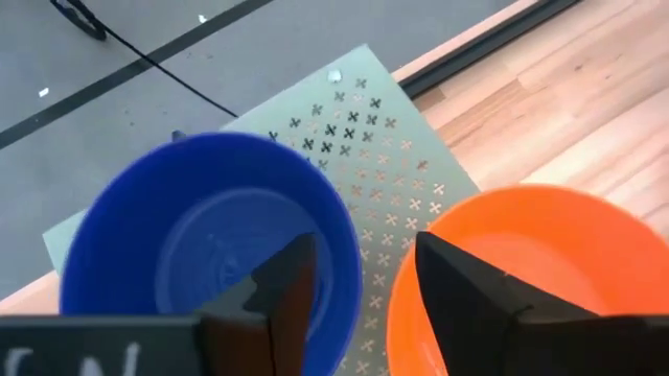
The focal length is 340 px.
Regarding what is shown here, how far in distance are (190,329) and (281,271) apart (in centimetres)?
4.3

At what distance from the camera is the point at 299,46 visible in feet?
4.770

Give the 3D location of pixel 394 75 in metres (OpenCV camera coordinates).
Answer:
(0.064, -0.129, 0.376)

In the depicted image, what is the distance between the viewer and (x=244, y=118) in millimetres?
215

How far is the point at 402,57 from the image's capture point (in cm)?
140.8

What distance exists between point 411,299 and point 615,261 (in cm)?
9.3

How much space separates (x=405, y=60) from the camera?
4.607ft

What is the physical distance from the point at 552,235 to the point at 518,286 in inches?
4.63

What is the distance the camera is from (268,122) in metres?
0.212

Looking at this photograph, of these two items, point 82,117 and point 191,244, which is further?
point 82,117

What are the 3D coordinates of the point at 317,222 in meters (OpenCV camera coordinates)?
(-0.011, 0.017, 0.179)

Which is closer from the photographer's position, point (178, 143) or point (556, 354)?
point (556, 354)

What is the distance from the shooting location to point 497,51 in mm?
383

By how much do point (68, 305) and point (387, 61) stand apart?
4.704 feet

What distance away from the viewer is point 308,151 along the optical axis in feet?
0.682

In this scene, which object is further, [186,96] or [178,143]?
[186,96]

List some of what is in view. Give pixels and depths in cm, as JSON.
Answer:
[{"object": "dark blue bowl", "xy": [203, 245], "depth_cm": 18.7}, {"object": "orange bowl", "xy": [544, 251], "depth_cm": 16.9}]

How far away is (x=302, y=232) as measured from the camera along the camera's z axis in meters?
0.185
